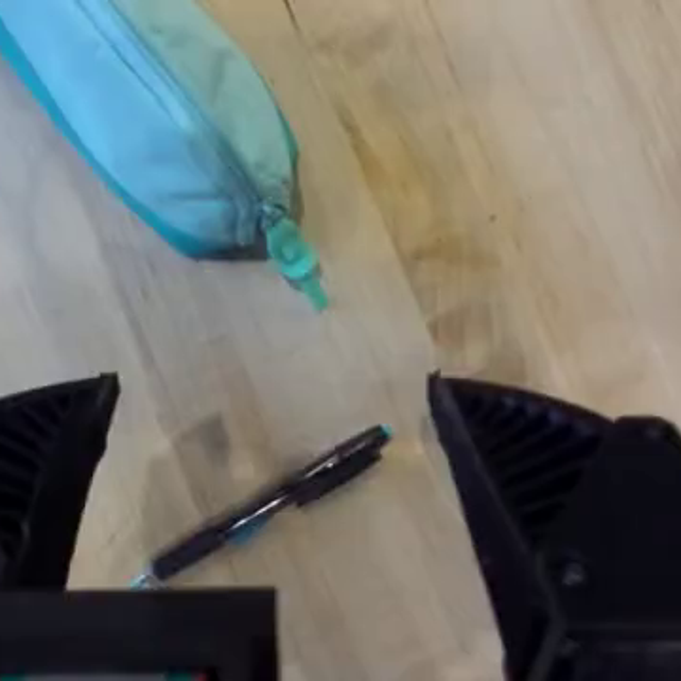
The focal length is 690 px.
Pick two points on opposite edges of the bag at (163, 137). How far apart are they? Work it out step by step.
Actual span ≈ 8.4 cm
Edge pixels: (109, 184), (250, 63)
Span in pixels = sqrt((250 - 109)^2 + (184 - 63)^2) = 186 px
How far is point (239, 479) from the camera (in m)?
0.339
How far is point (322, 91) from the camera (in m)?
0.352
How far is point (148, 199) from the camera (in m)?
0.314
